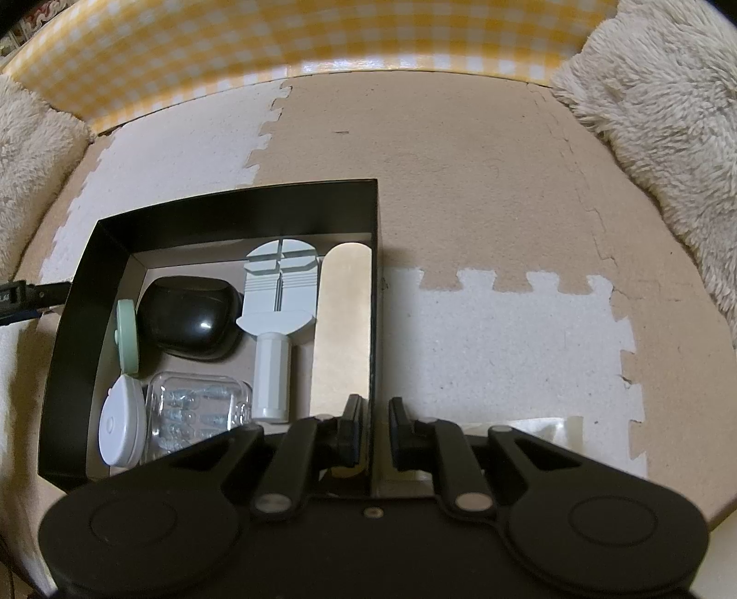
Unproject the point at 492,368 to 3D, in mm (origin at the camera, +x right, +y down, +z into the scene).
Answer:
(69, 29, 193)

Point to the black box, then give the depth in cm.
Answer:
[238,203], 18.1 cm

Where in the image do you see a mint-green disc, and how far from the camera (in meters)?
(127,337), 0.178 meters

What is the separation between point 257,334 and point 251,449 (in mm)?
118

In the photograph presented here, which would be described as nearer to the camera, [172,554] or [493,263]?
[172,554]

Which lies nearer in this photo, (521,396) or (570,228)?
(521,396)

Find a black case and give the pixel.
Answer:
(188, 318)

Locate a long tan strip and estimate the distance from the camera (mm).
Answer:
(343, 323), 191 mm

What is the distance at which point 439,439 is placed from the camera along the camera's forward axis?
0.084 m

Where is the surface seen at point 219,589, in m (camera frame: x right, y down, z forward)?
(-0.022, 0.038, 0.033)

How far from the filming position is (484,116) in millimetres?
286

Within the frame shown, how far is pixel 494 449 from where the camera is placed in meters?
0.082

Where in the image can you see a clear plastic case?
(199, 410)

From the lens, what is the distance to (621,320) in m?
0.197

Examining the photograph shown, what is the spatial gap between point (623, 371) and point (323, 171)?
0.900ft

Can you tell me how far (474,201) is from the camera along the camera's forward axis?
24.2 centimetres

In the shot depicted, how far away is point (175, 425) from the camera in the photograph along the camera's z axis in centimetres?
18.7

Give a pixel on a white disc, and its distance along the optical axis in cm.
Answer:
(120,422), 15.9 cm

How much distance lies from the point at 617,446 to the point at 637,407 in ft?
0.104

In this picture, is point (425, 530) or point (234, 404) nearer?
point (425, 530)

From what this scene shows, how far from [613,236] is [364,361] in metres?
0.222

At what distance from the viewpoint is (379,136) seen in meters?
0.278

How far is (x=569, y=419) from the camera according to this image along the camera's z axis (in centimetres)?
16.9
